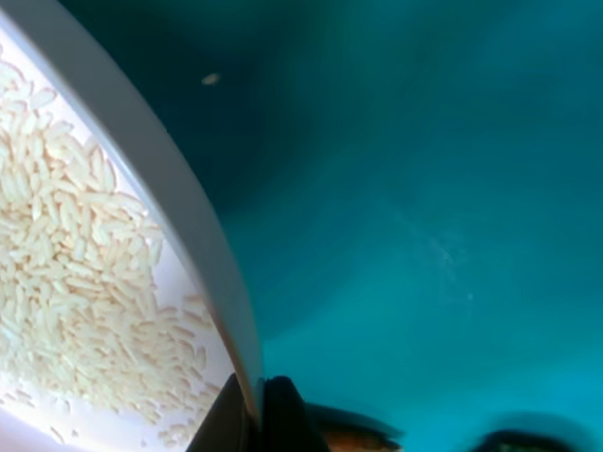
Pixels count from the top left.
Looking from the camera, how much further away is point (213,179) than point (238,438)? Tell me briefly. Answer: 0.102 m behind.
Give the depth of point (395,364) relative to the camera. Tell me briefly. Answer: 0.185 m or so.
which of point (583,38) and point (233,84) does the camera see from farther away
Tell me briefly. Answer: Farther: point (233,84)
